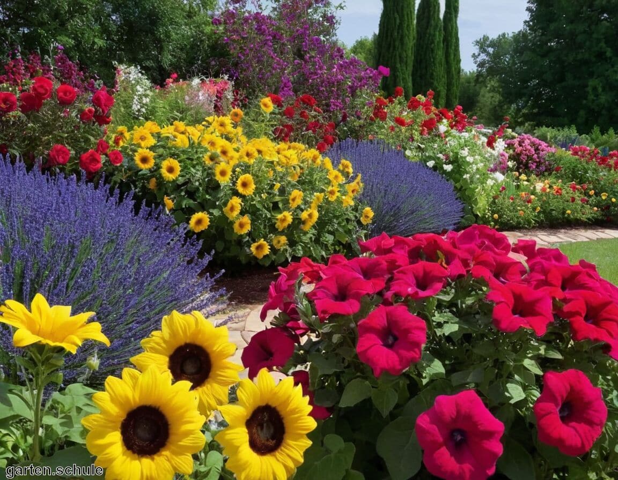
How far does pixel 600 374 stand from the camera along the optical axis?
1396 mm

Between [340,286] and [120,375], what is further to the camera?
[120,375]

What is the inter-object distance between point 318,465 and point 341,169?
3.23 m

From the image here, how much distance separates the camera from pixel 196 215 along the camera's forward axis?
3.40 m

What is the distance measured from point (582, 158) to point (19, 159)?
361 inches

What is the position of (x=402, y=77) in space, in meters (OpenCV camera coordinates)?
(2.83, -4.92, 16.55)

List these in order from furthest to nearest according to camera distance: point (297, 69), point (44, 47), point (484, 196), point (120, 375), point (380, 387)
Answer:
1. point (44, 47)
2. point (297, 69)
3. point (484, 196)
4. point (120, 375)
5. point (380, 387)

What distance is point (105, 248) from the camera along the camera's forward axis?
2271mm

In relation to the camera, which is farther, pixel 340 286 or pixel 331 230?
pixel 331 230

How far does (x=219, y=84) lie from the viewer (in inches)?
362

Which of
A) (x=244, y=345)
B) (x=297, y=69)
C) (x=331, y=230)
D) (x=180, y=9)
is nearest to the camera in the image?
(x=244, y=345)

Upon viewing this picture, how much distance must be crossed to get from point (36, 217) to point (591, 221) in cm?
803

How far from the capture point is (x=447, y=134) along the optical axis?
24.2 feet

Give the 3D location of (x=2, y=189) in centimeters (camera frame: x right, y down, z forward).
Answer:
(-143, -24, 255)

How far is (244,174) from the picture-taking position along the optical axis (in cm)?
368

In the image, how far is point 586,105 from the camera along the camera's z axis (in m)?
24.1

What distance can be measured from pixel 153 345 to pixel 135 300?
949 millimetres

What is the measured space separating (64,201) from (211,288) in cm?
149

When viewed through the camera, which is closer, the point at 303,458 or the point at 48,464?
the point at 48,464

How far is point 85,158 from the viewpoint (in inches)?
144

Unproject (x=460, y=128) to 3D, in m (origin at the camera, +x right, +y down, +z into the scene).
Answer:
(2.11, -1.56, 7.64)

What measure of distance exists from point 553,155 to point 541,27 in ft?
62.1

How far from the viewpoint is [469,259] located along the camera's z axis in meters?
1.41
